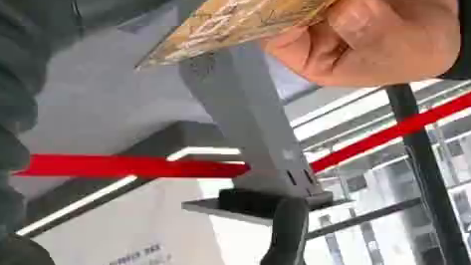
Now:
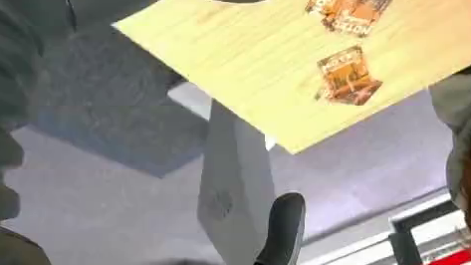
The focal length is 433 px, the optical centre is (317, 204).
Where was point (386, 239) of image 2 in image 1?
[381, 88]
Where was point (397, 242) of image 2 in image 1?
[393, 91]
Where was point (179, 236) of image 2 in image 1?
[166, 96]
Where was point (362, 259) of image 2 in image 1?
[357, 110]
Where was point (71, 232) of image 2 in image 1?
[52, 100]
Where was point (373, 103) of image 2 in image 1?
out of view
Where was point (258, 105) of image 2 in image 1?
out of view
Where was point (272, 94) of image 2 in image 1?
out of view
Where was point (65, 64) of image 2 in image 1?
out of view
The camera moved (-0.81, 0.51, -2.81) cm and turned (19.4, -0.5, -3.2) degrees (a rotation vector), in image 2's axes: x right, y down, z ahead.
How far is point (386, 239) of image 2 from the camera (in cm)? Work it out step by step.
Match in image 1: (381, 88)
Lens distortion: small
Without the rotation = (381, 88) rotated by (-19.4, 0.5, 3.2) degrees = (385, 241)
Shift in y = 241 − 239 = 2 px, too small to triangulate
Depth ≈ 387.5 cm
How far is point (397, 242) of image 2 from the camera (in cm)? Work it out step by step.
Match in image 1: (393, 91)
Lens distortion: small
Without the rotation = (393, 91) rotated by (-19.4, 0.5, 3.2) degrees = (397, 244)
Shift in y = 244 − 242 = 2 px, too small to triangulate
Depth ≈ 378.8 cm
